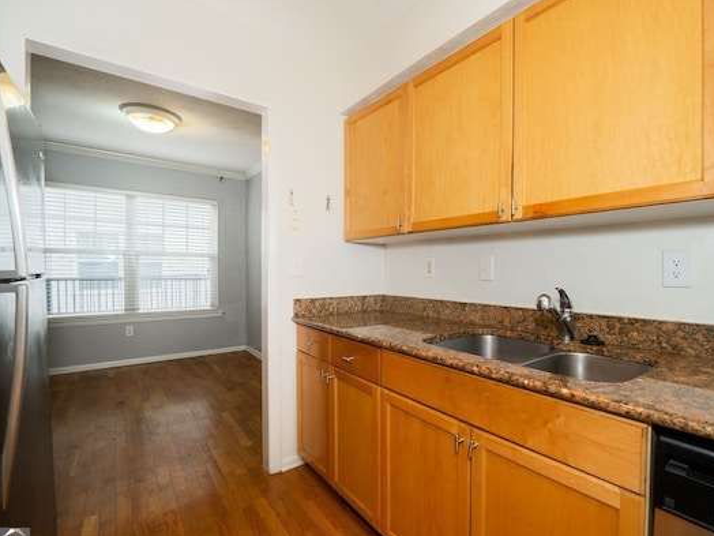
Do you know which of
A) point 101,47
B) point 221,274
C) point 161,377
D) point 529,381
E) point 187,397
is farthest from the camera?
point 221,274

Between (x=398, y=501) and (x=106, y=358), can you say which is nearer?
(x=398, y=501)

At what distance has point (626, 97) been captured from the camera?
998mm

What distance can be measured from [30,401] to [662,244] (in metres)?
2.23

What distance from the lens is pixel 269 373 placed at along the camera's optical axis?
6.87 ft

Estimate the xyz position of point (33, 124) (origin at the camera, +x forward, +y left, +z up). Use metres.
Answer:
(1.38, 1.20, 0.53)

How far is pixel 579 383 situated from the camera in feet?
2.79

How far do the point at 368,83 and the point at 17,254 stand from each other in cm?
177

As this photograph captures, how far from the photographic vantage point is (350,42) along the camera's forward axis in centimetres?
214

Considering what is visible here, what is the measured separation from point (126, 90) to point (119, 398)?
8.76ft

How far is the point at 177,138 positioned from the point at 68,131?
0.99m

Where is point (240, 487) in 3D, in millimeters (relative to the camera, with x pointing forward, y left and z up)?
(1972, 633, -1209)

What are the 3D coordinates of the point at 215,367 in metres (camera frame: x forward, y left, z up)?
(4.35, 1.69, -1.20)

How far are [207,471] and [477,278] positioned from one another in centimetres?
195

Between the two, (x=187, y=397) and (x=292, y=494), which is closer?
(x=292, y=494)

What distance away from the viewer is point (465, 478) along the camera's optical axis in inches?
43.6

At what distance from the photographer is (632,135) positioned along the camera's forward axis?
991mm

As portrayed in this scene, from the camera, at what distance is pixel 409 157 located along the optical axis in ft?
5.89

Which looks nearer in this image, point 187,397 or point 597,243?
point 597,243

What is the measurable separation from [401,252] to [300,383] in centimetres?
106

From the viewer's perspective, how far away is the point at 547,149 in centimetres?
119

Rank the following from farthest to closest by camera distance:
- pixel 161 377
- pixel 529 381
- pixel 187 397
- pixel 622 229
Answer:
pixel 161 377 > pixel 187 397 > pixel 622 229 > pixel 529 381

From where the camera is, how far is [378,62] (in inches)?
77.6
